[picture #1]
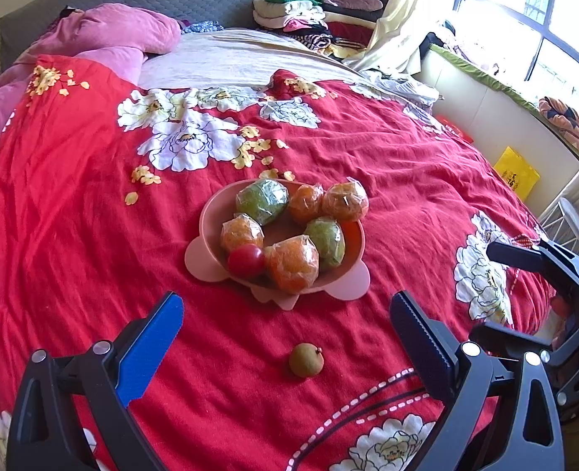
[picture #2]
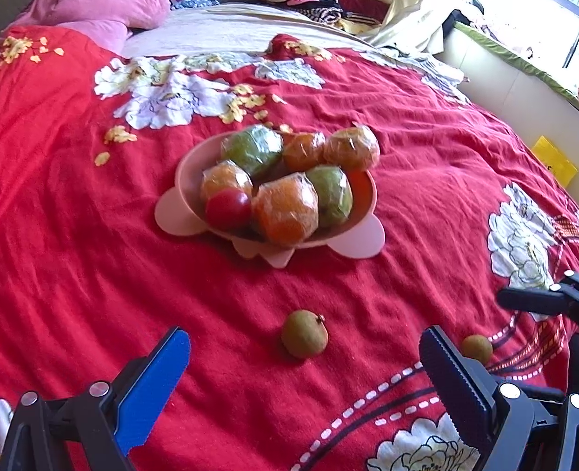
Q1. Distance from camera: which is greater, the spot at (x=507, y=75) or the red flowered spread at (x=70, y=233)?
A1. The spot at (x=507, y=75)

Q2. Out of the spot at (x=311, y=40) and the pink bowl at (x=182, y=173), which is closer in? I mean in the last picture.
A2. The pink bowl at (x=182, y=173)

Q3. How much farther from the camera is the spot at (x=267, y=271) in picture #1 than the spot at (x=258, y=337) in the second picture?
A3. 1.7 inches

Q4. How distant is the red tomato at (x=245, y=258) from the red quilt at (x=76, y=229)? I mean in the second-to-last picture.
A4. About 7.7 inches

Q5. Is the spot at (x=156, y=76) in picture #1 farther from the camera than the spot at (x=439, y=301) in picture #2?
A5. Yep

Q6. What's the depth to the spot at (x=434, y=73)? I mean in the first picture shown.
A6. About 55.8 inches

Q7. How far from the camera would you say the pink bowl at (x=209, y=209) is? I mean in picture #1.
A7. About 9.6 inches

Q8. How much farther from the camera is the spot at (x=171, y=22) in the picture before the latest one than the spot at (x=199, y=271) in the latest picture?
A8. 18.5 inches

